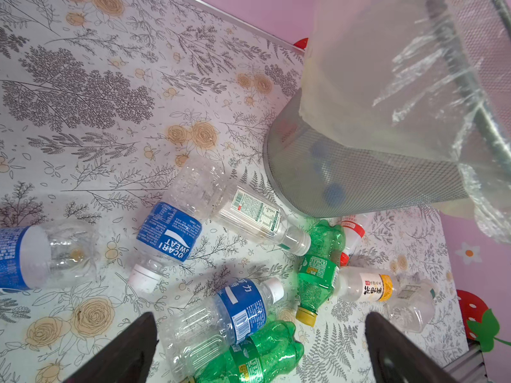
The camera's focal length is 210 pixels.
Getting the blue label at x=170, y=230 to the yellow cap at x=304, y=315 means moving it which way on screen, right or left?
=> right
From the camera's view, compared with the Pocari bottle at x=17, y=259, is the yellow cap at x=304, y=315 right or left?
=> right
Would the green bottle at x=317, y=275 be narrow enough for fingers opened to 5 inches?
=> yes
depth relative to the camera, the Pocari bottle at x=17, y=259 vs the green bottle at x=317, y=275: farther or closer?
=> closer
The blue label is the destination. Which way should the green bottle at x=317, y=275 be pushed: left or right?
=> left
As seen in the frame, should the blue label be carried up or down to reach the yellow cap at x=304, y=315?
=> down
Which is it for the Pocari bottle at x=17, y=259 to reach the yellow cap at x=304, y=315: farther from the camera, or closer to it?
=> farther
